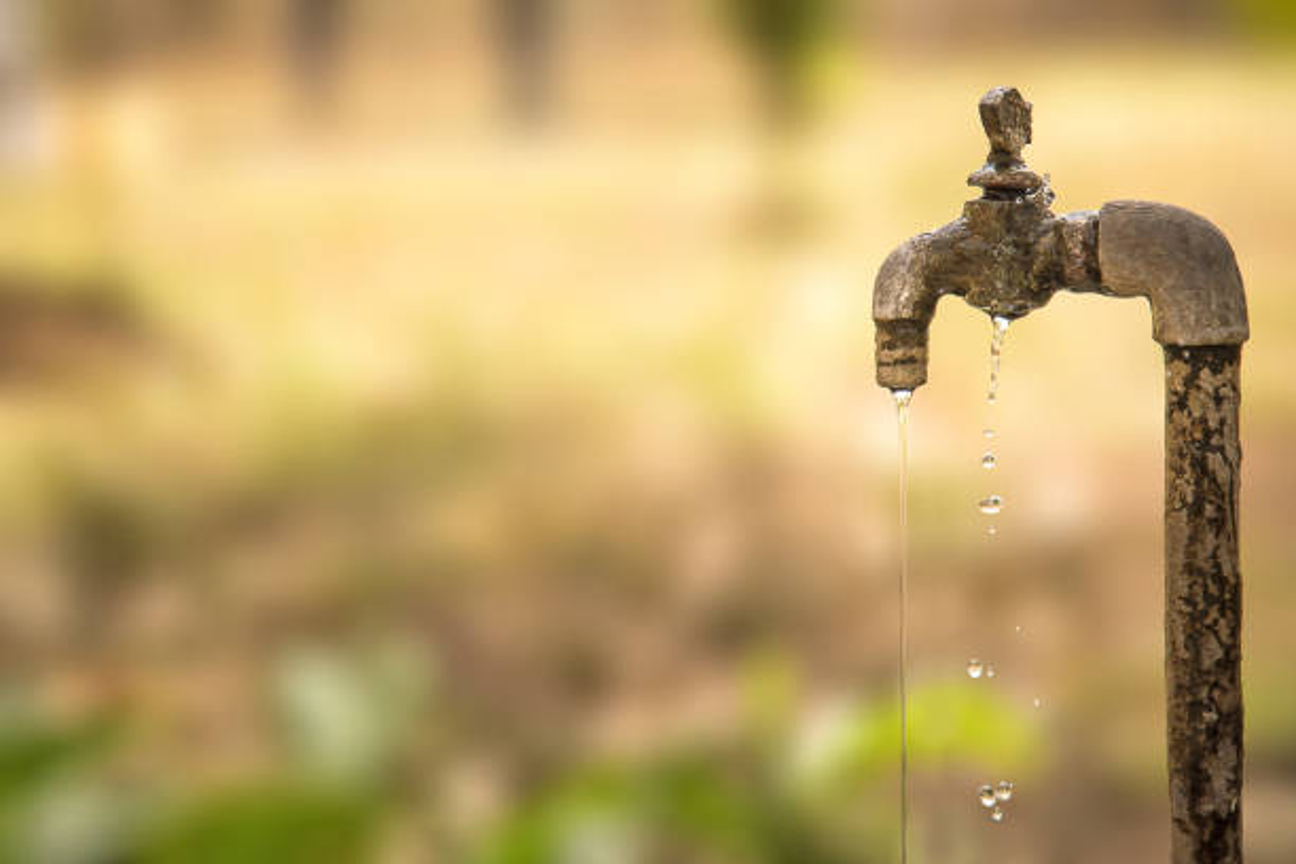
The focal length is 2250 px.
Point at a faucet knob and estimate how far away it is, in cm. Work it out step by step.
Pixel: (1006, 147)
Endpoints: (1002, 87), (1011, 200)
Span in the image = sqrt((1011 - 1002)^2 + (200 - 87)^2) = 113 px
Real span ≈ 3.7 cm
Depth = focal length * real span / span in the image = 2250 * 3.7 / 113 = 73.7 cm
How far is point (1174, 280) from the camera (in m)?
0.720
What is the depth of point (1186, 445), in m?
0.720
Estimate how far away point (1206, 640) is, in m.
0.729
